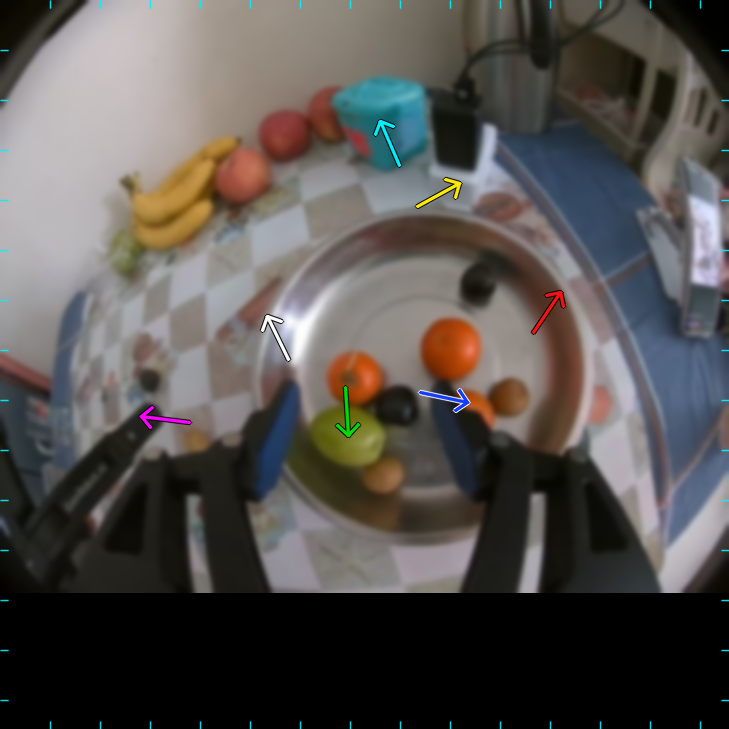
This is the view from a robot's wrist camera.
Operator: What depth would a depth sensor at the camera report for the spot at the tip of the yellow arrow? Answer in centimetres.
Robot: roughly 21.7 centimetres
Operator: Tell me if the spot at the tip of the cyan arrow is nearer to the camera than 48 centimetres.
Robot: yes
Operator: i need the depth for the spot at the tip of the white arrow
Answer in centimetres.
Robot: roughly 20.1 centimetres
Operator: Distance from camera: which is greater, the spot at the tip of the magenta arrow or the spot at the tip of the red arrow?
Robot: the spot at the tip of the red arrow
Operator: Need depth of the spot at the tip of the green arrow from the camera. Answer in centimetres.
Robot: roughly 15.4 centimetres
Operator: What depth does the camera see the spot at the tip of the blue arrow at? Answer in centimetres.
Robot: roughly 15.0 centimetres
